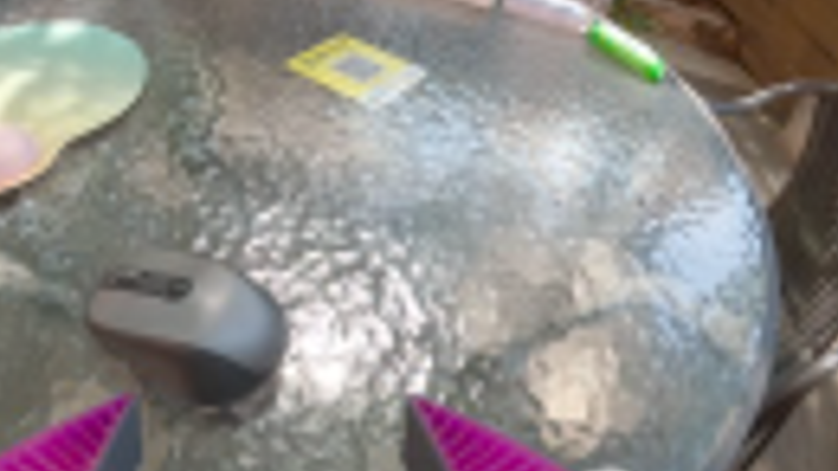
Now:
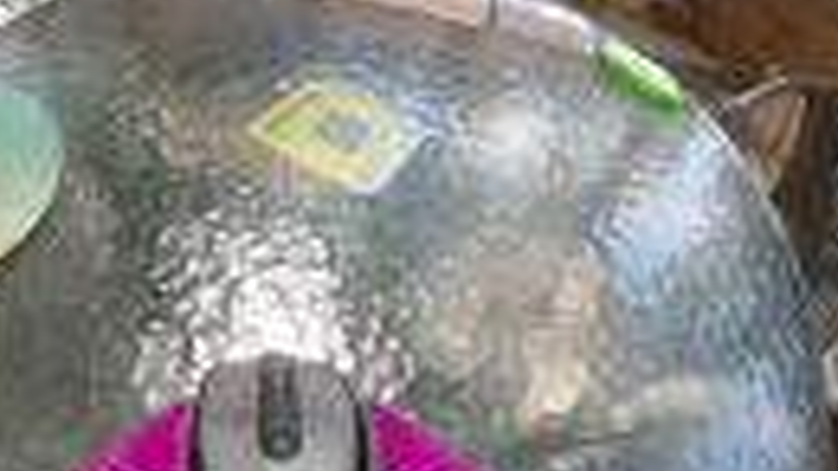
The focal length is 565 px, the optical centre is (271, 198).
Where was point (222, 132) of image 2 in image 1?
[269, 65]
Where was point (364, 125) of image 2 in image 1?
[378, 65]
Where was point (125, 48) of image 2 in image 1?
[197, 7]
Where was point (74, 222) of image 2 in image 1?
[153, 112]
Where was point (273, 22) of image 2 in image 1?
out of view
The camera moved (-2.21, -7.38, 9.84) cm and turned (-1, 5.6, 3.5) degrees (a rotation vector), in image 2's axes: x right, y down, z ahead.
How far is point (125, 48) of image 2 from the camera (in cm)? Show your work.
Same point in image 1: (197, 7)
Lens distortion: too large to triangulate
Estimated depth ≈ 41.3 cm
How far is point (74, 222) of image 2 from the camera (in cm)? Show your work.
Same point in image 1: (153, 112)
Lens distortion: too large to triangulate
Estimated depth ≈ 28.0 cm
